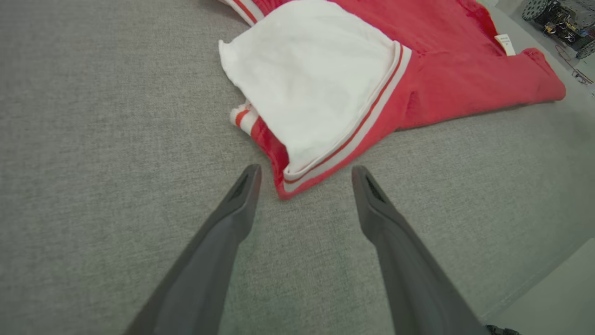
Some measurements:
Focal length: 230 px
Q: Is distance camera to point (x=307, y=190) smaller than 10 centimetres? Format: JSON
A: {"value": false}
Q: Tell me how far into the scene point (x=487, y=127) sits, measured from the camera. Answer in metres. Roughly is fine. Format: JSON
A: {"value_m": 0.21}
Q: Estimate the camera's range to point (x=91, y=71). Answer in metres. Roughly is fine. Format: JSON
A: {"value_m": 0.14}
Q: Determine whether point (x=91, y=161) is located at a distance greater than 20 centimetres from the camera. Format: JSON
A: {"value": false}
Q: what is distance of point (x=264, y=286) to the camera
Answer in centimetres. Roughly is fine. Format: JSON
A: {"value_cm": 12}
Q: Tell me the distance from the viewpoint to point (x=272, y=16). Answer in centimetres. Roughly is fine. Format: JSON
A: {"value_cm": 16}
